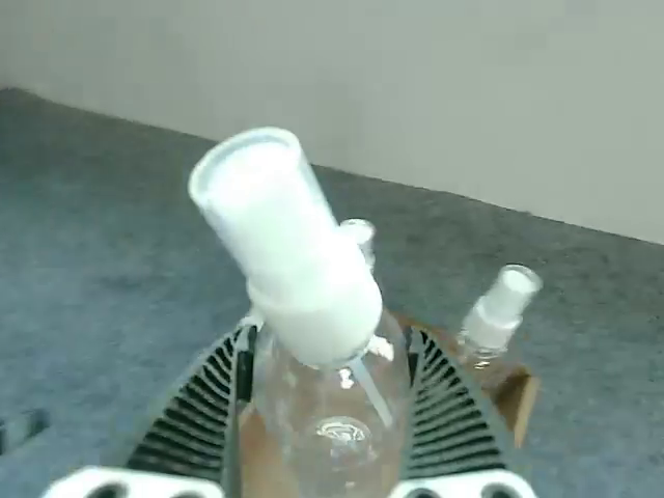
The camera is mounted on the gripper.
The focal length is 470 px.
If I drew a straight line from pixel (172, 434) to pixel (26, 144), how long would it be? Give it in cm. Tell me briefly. Looks like 57.8 cm.
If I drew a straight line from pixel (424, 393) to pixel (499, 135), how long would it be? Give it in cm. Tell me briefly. Looks like 35.3 cm.
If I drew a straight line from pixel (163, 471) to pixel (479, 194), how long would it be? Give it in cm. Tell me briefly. Looks like 42.1 cm.
